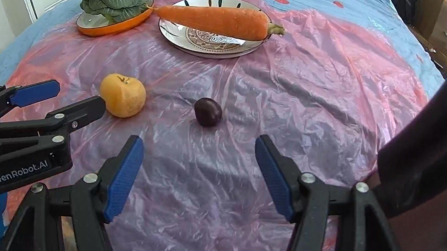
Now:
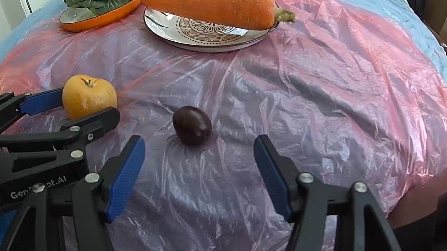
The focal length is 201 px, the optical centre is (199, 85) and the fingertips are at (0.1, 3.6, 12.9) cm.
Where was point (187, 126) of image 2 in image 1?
[206, 111]
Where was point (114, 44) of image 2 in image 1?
[136, 49]
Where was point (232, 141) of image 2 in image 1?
[237, 123]
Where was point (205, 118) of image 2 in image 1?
[217, 106]
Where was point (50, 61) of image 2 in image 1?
[77, 62]
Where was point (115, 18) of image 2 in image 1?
[131, 26]
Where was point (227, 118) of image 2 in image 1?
[232, 107]
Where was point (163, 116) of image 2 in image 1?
[184, 106]
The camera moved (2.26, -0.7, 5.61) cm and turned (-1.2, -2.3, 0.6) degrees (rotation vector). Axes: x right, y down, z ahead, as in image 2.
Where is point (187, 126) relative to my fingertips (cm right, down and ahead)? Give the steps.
Same point in image 1: (206, 111)
Lens distortion: small
Without the rotation = (206, 111) rotated by (1.2, 2.3, -0.6) degrees = (214, 107)
Disparity in x = 214 - 187 = 27 px
Pixels from centre = 214 - 199 = 15 px
Depth = (focal length * move right - pixels from centre * move ahead) / disparity = (201 * 2.26 - 15 * 5.61) / 27 = (454.26 - 84.15) / 27 = 370.11 / 27 = 13.7 cm
Right of the camera = (x - centre x) * depth / focal length = (187 - 199) * 13.7 / 201 = -0.8 cm
Down from the camera = (y - centre y) * depth / focal length = (126 - 85) * 13.7 / 201 = 2.8 cm
From the fingertips = (right, down, depth) - fingertips = (-0.8, 2.8, 13.7) - (0.1, 3.6, 12.9) = (-0.9, -0.8, 0.8) cm
Would the fingertips close on that exact spot? maybe
